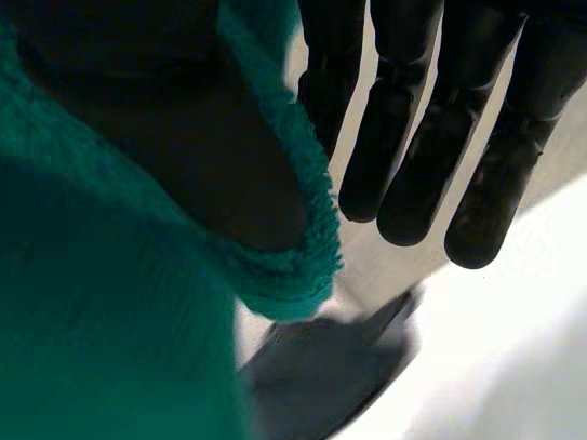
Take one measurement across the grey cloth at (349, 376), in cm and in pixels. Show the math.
Real size ≈ 15.9 cm
Edge pixels: (253, 402), (408, 361)
Size in the image = √((408 − 253)² + (402 − 361)²) = 160 px
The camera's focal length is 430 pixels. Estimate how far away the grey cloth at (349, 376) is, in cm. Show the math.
Depth = focal length × real size ÷ size in the image = 430 × 15.9 ÷ 160 = 42.7 cm
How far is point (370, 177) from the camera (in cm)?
14.7
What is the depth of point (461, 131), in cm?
12.6
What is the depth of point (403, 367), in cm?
40.8
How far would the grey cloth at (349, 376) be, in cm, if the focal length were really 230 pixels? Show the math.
Depth = focal length × real size ÷ size in the image = 230 × 15.9 ÷ 160 = 22.9 cm
